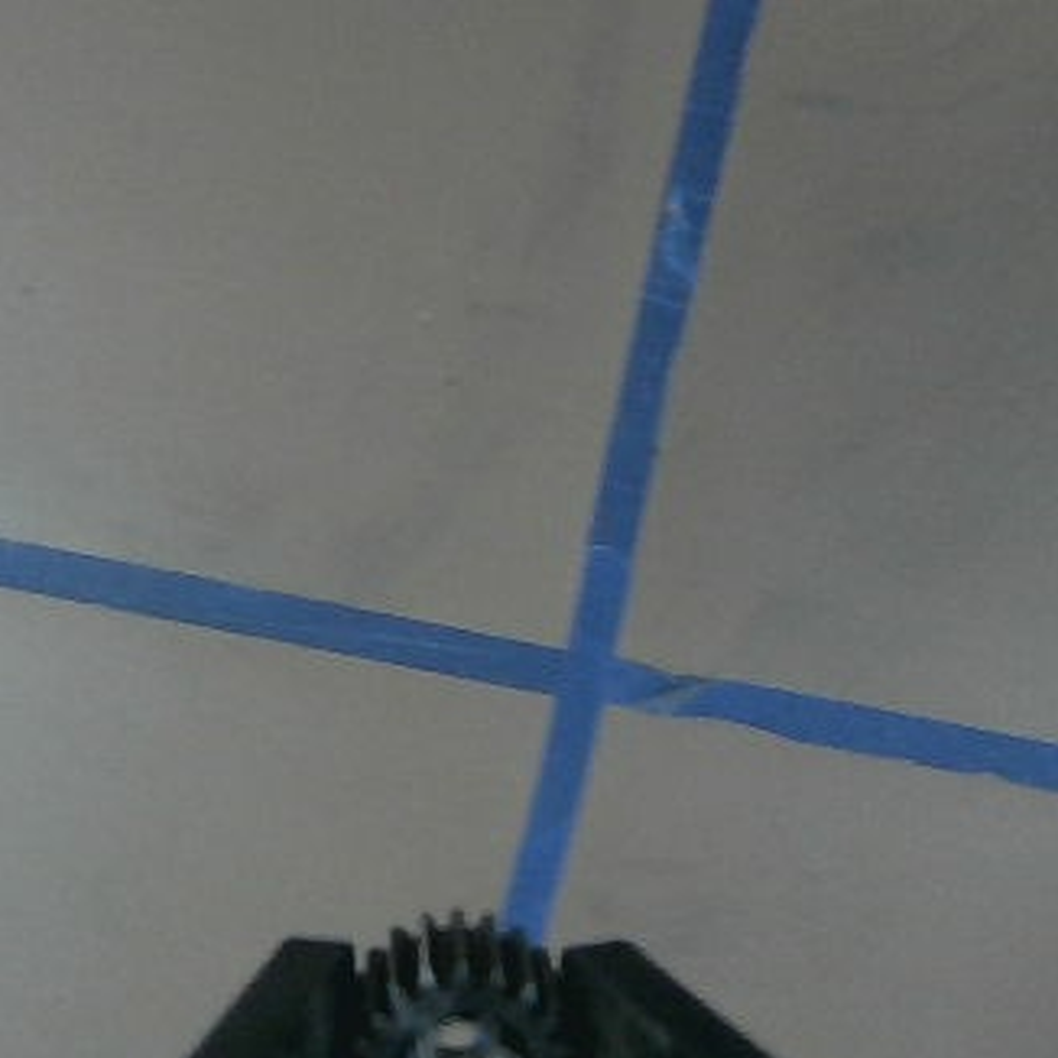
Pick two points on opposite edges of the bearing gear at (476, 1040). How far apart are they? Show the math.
Physical span ≈ 1.7 cm
Edge pixels: (361, 1040), (559, 1040)
Span in the image = 559 - 361 = 198 px
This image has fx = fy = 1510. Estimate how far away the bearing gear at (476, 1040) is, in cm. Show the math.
Depth = focal length * physical span / span in the image = 1510 * 1.7 / 198 = 13.0 cm
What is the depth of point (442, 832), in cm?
31.3
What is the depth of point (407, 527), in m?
0.302
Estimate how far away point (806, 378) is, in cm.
29.8
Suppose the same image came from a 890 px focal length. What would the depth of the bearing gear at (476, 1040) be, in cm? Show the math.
Depth = focal length * physical span / span in the image = 890 * 1.7 / 198 = 7.6 cm
